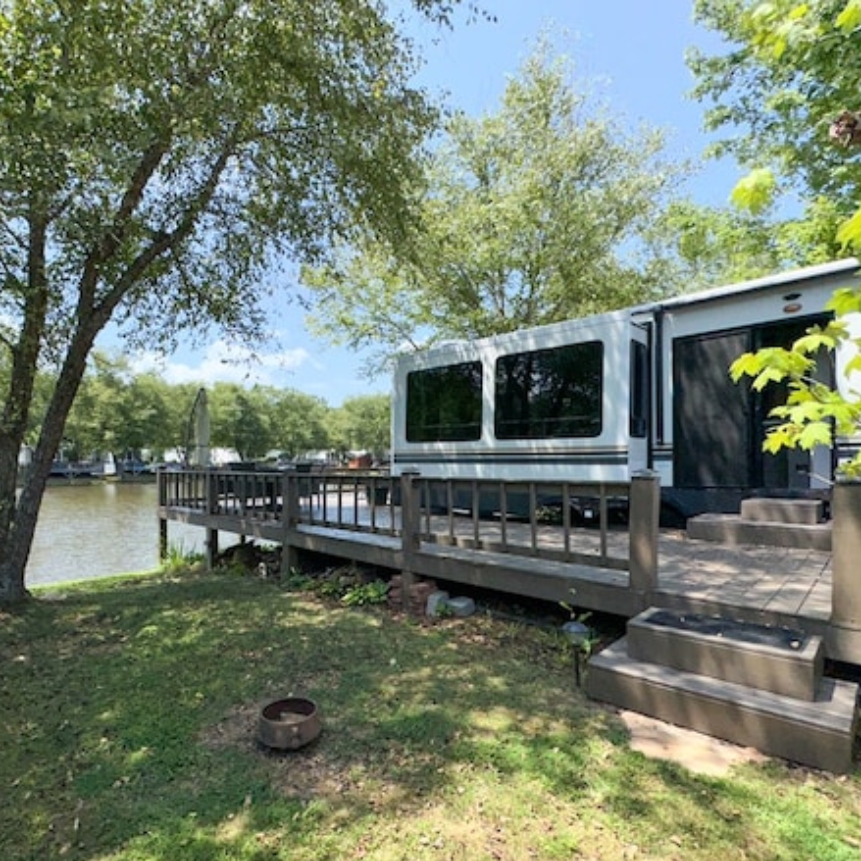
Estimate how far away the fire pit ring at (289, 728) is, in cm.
310.9
